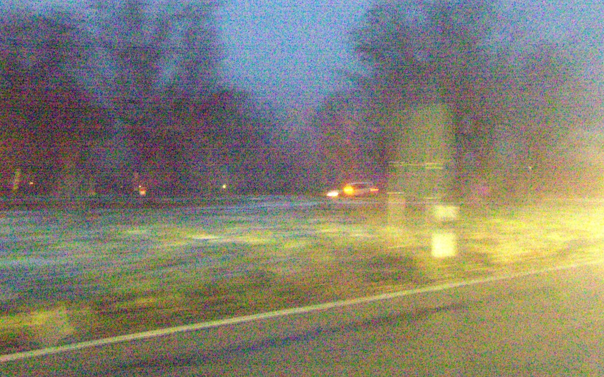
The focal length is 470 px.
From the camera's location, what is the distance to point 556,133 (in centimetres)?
2666

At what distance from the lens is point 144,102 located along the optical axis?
16.6m

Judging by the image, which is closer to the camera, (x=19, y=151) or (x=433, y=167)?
(x=433, y=167)

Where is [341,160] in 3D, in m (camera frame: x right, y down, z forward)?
(3.05, -2.10, 36.70)

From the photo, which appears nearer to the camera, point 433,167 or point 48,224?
point 433,167

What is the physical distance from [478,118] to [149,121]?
14.0 meters

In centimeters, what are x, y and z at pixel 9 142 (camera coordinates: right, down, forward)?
(-1273, -191, 1985)

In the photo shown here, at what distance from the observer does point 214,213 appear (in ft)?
46.5

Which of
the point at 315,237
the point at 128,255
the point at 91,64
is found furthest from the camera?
the point at 91,64

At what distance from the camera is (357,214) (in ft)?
50.4

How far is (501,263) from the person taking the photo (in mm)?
7637

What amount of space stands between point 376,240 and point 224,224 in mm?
4205

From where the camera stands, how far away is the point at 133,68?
16579 millimetres

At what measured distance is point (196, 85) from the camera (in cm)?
1949

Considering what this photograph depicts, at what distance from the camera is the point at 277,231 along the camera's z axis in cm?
1069

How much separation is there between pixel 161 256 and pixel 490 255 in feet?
17.6

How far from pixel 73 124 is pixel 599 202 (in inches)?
993

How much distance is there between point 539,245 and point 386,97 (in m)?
7.20

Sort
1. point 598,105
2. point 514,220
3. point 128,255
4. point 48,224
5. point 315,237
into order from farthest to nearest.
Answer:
point 598,105
point 514,220
point 48,224
point 315,237
point 128,255

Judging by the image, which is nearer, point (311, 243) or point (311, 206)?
point (311, 243)

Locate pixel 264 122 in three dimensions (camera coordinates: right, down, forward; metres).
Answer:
(-3.11, -5.14, 37.45)

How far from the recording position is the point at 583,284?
21.9 ft

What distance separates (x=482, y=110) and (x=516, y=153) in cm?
1260
